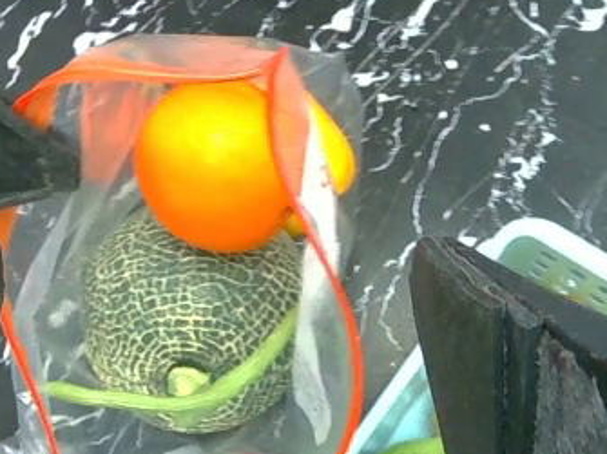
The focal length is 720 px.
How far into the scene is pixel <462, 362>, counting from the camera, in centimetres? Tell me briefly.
Maybe 12.4 centimetres.
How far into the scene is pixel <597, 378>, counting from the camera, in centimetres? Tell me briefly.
Maybe 8.1 centimetres.
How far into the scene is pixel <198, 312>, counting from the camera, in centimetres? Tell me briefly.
Maybe 31.5 centimetres.
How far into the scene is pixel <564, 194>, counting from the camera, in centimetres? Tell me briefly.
Maybe 42.9 centimetres.
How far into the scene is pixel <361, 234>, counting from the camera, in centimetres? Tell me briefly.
Maybe 44.1 centimetres.
